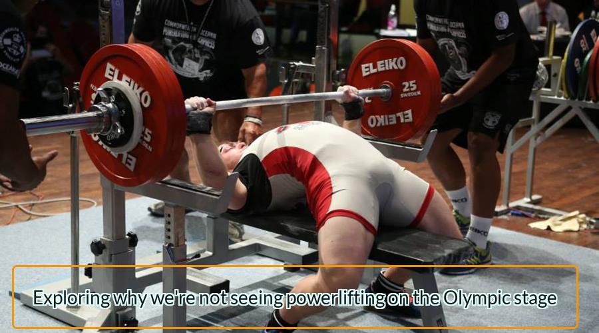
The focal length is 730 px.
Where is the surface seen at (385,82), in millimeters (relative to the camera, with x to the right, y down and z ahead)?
(372, -367, 3189)

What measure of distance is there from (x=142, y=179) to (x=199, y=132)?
0.79ft

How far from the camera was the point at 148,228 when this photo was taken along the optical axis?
13.1 ft

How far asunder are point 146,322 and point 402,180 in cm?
115

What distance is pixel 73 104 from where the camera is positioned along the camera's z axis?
8.50ft

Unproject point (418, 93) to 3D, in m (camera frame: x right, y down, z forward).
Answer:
(0.50, -0.31, 3.09)

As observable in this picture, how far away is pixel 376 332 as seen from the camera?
2.85 metres

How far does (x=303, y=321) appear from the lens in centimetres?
294

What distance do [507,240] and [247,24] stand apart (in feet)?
6.02

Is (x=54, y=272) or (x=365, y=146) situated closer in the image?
(x=365, y=146)

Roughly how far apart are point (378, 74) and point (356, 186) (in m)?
0.94

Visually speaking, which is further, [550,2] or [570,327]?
[550,2]

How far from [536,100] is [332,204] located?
2.59m

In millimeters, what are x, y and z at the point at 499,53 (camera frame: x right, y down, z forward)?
(937, -529, 3434)

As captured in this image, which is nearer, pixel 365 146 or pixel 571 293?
pixel 365 146

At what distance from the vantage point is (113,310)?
2707 mm

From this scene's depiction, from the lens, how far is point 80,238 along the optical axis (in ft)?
12.3

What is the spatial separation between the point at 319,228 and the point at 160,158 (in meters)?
0.58

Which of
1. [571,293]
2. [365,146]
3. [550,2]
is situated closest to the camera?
[365,146]

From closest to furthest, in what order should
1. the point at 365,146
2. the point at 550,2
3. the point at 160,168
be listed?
the point at 160,168
the point at 365,146
the point at 550,2

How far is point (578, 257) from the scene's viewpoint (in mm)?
3756

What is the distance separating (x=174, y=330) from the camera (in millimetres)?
2541

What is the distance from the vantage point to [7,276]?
128 inches
